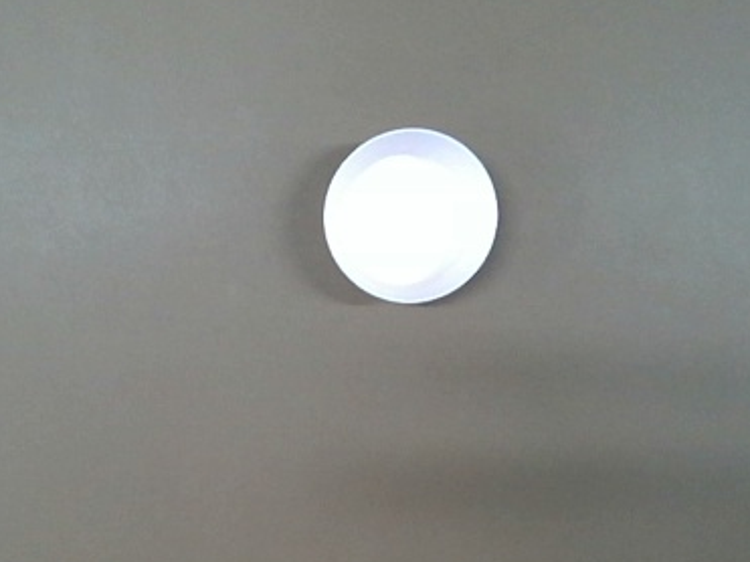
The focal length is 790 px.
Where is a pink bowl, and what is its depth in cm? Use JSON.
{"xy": [409, 215], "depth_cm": 58.4}
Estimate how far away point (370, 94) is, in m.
0.58
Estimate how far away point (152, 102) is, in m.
0.58
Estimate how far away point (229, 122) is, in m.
0.58
